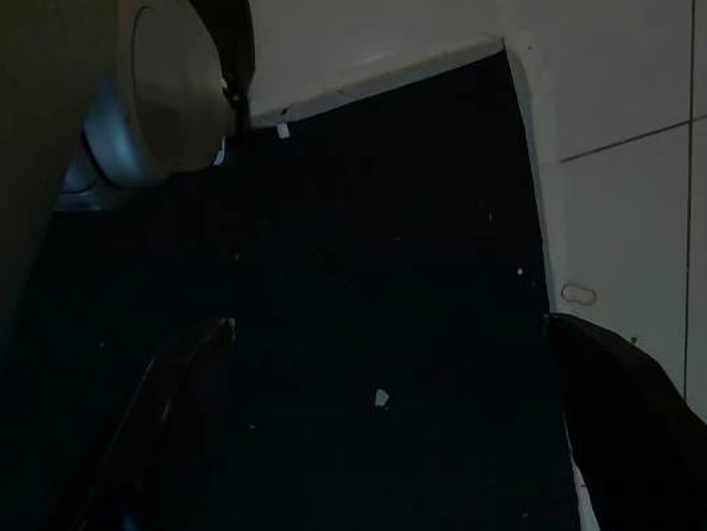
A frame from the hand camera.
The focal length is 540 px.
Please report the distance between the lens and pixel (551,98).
0.583 metres.
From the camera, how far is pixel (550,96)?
0.583 metres.
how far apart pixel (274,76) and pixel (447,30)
0.182 metres.
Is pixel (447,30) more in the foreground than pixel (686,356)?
Yep.
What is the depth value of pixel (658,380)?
0.081 metres.
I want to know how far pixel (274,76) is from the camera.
0.550 metres.
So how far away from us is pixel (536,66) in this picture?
0.574 metres.
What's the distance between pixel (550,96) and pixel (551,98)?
0.002 metres.
